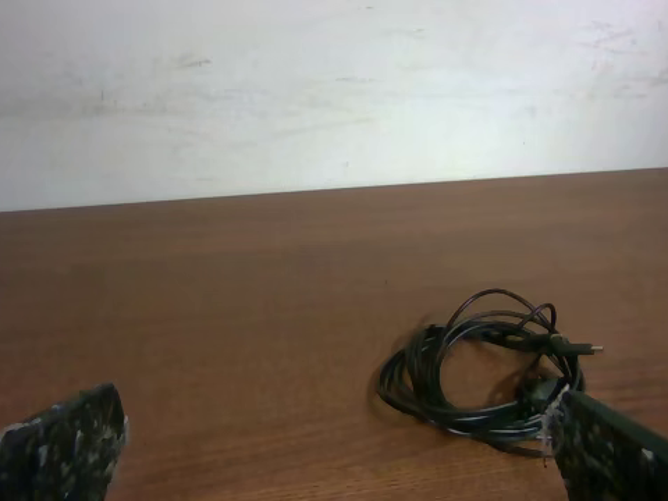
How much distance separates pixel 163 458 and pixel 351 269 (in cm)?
24.4

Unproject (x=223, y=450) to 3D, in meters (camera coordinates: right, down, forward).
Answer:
(-0.068, 0.124, 0.281)

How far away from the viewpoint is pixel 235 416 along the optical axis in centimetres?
30.3

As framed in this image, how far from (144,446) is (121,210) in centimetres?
37.6

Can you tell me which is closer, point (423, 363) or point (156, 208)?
point (423, 363)

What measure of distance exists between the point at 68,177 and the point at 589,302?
2.012ft

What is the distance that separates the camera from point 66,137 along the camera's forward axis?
55.7 centimetres

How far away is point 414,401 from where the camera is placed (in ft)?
0.985

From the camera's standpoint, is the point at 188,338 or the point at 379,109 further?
the point at 379,109

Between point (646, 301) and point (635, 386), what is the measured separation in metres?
0.122

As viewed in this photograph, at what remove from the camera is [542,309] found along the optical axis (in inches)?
15.62

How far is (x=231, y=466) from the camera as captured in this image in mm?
271

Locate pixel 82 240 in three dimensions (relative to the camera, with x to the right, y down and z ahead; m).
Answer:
(-0.283, -0.012, 0.516)

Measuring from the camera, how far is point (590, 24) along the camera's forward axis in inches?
22.95

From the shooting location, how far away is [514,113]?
2.061 feet

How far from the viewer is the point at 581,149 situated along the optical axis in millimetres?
671

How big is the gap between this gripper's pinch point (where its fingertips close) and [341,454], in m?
0.203

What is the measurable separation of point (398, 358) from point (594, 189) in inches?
18.43

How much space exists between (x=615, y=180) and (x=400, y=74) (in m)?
0.370

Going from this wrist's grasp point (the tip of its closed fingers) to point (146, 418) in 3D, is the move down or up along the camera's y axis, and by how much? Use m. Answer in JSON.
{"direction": "down", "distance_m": 0.078}

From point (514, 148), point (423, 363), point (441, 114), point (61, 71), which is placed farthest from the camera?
point (514, 148)

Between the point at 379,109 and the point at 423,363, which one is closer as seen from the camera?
the point at 423,363

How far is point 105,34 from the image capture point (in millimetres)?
510

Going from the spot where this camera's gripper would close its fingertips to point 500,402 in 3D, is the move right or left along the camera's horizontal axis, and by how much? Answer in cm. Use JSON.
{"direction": "right", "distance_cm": 11.3}

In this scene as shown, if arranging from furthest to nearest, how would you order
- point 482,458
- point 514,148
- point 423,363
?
point 514,148, point 423,363, point 482,458

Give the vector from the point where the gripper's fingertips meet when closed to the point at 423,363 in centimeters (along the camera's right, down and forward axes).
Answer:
(6.4, 4.9, 23.4)

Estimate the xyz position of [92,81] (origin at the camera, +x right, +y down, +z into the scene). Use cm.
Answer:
(-28.1, -19.7, 53.2)
